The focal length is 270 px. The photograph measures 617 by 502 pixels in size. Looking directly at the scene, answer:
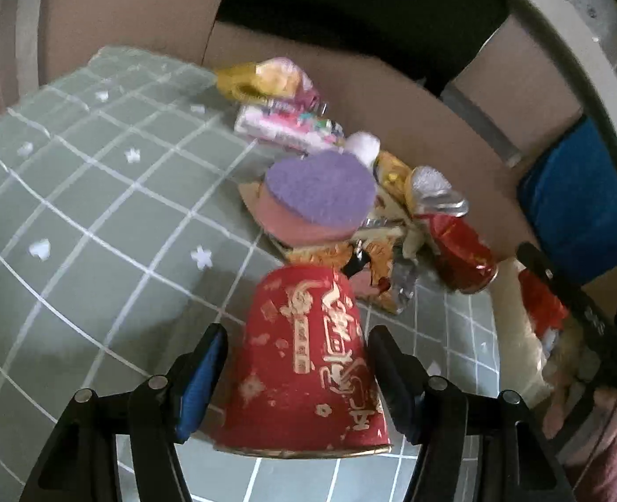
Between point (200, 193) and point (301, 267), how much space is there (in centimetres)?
10.6

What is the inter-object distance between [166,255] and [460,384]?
0.254 meters

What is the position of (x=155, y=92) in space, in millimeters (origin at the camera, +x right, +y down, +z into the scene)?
(-160, -171, 220)

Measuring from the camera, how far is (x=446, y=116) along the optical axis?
0.276 meters

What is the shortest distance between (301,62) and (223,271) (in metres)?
0.271

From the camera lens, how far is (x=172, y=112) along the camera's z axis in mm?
214

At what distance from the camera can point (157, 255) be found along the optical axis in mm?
141

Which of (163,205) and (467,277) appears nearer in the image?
(163,205)

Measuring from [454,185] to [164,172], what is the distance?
35.6cm

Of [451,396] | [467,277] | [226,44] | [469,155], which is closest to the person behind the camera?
[451,396]

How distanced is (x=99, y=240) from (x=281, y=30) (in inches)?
11.44

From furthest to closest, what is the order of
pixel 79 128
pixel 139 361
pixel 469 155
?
pixel 469 155
pixel 79 128
pixel 139 361

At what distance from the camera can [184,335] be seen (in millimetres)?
125

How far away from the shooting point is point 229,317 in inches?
5.60

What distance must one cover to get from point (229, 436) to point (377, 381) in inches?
2.31

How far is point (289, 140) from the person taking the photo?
0.251 meters

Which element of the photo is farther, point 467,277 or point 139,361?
point 467,277

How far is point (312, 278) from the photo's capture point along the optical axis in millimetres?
117

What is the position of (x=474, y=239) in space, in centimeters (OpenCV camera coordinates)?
(16.8, -1.2, 23.8)

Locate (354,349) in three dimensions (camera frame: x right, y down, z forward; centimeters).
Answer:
(1.8, 3.7, 9.8)

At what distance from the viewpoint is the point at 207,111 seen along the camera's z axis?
0.779ft

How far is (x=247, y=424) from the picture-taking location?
0.239 ft

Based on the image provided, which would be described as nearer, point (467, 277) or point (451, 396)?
point (451, 396)
